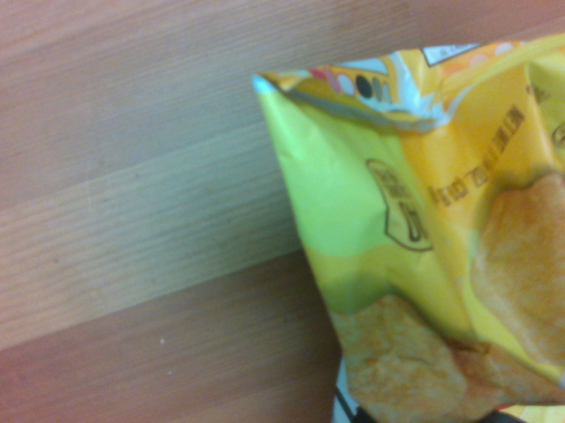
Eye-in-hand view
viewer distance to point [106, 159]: 149 mm
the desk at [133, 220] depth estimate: 151 mm
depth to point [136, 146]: 149 mm
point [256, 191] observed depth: 152 mm
